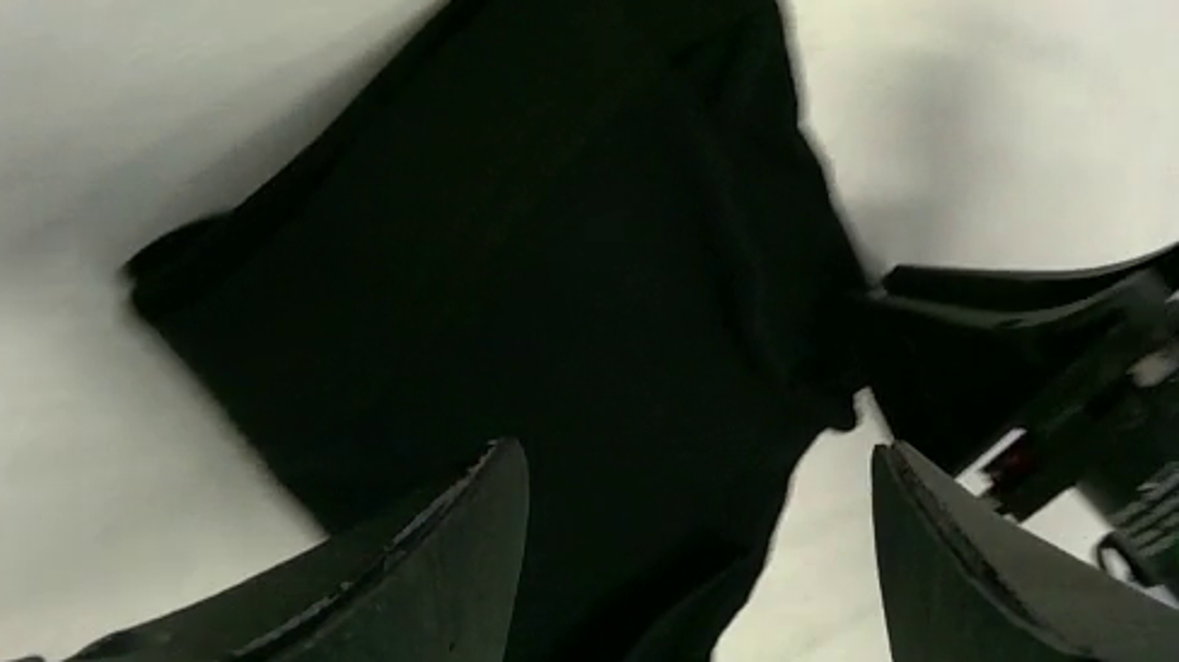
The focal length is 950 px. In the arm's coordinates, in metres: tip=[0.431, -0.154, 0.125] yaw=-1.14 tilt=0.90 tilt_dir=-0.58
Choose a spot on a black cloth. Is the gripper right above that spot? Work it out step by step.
Black cloth: at (564, 240)
Going straight down, the gripper lands at: (406, 299)
Error right in the image ≈ 0.045 m
Error up in the image ≈ 0.001 m
Image right, in the arm's axes = (cos(yaw), sin(yaw)) = (cos(-1.14), sin(-1.14)) = (0.418, -0.909)
Image up, in the arm's axes = (-sin(yaw), cos(yaw)) = (0.909, 0.418)
Move = error right × image right + error up × image up = 0.045 × (0.418, -0.909) + 0.001 × (0.909, 0.418) = (0.020, -0.040) m
Target = tip + move = (0.431, -0.154) + (0.020, -0.040) = (0.451, -0.194) m
Distance to move = √(0.020² + (-0.040)²) = 0.045 m
Lined up (within 0.02 m)? 0.045 ≥ 0.02, so no
